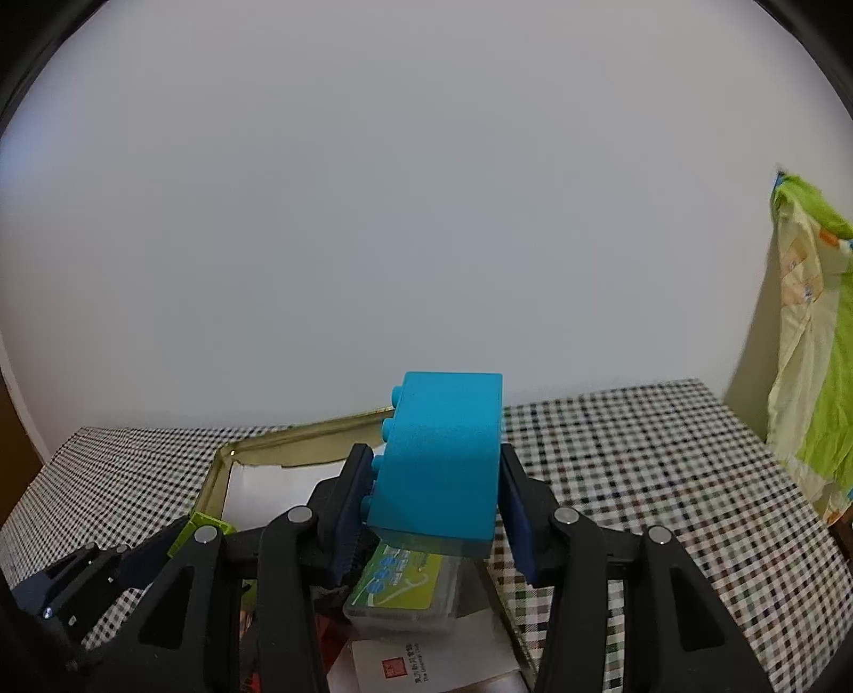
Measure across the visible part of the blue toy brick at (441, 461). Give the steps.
Real size ≈ 3.9 cm
Edge pixels: (382, 457), (499, 466)
Size in pixels = √((499 − 382)² + (466 − 457)²) = 117 px
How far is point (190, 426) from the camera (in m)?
0.39
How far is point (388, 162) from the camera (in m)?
0.23
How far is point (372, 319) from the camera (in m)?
0.31
